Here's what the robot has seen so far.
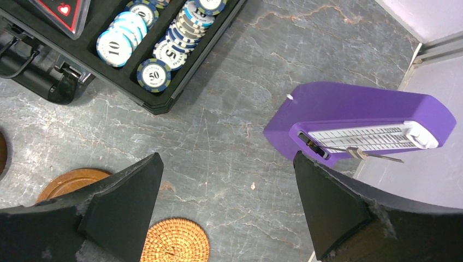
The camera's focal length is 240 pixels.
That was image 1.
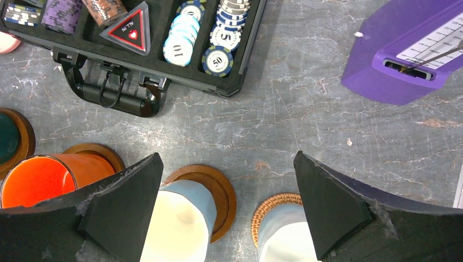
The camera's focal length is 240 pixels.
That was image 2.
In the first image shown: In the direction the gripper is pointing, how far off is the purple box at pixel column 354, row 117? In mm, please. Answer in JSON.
{"answer_mm": 69}
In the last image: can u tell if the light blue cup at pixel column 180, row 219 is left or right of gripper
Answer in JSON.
{"answer": "left"}
